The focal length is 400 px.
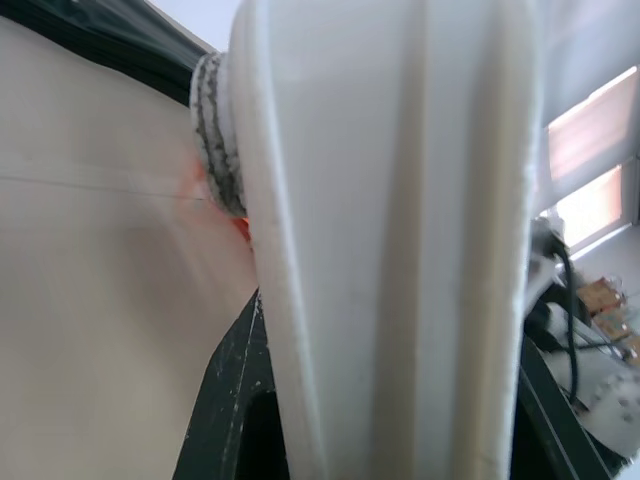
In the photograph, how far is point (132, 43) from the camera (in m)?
0.40

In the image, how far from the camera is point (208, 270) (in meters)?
0.35

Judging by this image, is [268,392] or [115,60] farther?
[115,60]

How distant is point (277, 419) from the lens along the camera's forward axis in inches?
2.51

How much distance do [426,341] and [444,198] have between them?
0.070ft

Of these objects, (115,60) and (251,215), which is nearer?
(251,215)

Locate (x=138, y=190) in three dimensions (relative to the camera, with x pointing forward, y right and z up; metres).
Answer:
(0.336, -0.155, 0.044)

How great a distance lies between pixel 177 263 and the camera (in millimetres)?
320

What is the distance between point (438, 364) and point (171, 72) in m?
0.49

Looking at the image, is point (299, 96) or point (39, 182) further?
point (39, 182)

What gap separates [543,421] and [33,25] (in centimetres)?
43.2

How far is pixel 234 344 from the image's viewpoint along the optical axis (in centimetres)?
6.8

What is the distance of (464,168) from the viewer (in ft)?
0.18

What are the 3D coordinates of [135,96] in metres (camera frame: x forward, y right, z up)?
(0.432, -0.204, 0.160)

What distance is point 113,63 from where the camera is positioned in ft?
1.32

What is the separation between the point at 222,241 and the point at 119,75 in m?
0.22

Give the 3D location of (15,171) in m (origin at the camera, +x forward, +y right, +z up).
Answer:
(0.240, -0.188, 0.043)

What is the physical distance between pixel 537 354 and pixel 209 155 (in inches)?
2.63

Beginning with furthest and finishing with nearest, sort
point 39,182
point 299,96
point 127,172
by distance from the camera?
point 127,172
point 39,182
point 299,96

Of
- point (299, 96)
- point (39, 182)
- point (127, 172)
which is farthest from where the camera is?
point (127, 172)

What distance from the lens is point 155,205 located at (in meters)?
0.34

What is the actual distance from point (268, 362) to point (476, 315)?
0.109ft

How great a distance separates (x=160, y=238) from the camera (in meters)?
0.32
